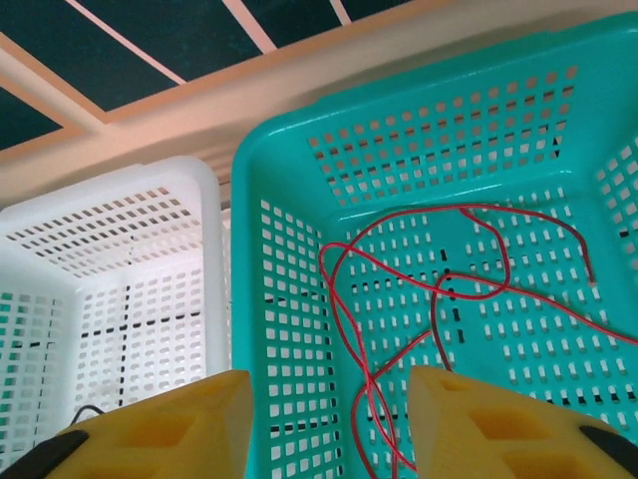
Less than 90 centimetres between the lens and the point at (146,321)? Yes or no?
yes
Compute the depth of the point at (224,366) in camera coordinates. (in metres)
0.216 metres
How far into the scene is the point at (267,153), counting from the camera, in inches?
10.4 inches
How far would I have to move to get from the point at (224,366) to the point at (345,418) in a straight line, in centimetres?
11.0 centimetres
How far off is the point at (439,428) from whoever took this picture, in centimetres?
6.9 centimetres
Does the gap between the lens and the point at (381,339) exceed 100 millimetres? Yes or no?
yes
